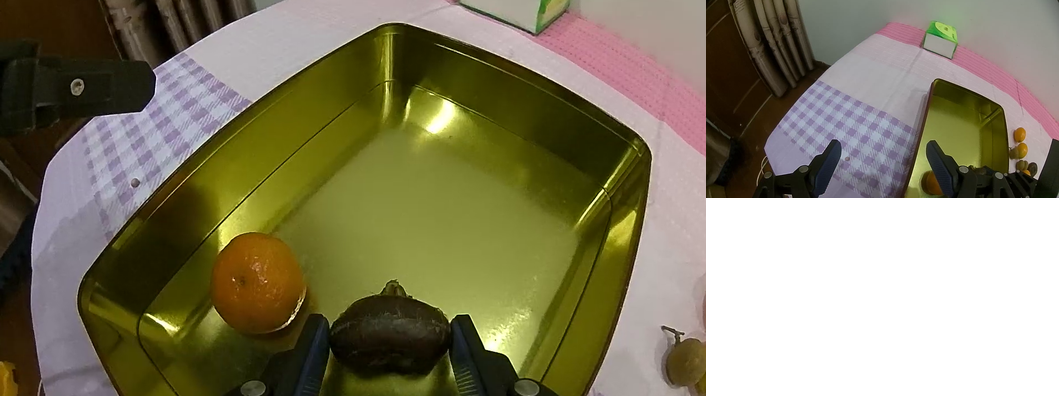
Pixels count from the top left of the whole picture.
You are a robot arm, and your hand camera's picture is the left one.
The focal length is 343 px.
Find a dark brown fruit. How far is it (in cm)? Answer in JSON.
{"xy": [390, 340], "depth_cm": 9.8}
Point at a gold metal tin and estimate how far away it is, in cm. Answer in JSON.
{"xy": [621, 215], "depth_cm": 14.3}
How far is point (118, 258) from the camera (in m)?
0.116
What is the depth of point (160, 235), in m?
0.135
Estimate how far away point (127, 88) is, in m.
0.081
